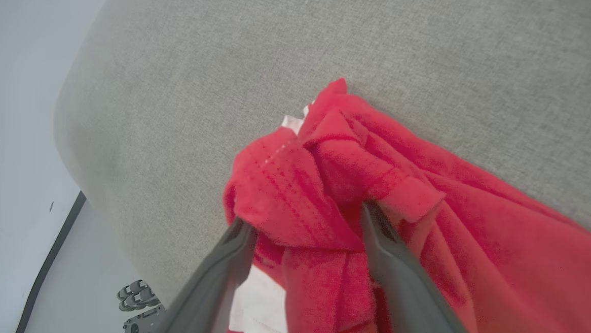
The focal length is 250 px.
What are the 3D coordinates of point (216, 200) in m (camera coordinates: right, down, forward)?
(-0.064, 0.028, 0.208)

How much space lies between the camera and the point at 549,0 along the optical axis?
0.132m

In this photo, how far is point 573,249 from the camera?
0.099m

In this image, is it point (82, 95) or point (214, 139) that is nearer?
point (214, 139)

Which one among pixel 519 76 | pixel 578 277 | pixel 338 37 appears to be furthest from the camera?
pixel 338 37

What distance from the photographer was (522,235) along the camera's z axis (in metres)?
0.106

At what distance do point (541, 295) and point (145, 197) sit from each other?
0.983ft

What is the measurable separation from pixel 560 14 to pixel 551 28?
10mm

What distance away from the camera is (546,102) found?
122 mm

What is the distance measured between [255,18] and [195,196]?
0.168 m

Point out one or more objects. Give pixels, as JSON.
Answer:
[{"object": "garment", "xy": [295, 186]}]

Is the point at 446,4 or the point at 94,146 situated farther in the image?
the point at 94,146

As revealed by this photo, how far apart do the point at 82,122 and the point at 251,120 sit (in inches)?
11.17

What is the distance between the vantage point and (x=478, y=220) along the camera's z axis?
11.7 cm

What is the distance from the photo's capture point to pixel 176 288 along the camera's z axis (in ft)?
0.721

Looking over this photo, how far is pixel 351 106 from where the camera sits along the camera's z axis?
0.141 metres

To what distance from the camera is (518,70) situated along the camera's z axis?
0.130 meters

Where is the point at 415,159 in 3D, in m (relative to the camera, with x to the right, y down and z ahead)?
(0.065, -0.004, 0.133)
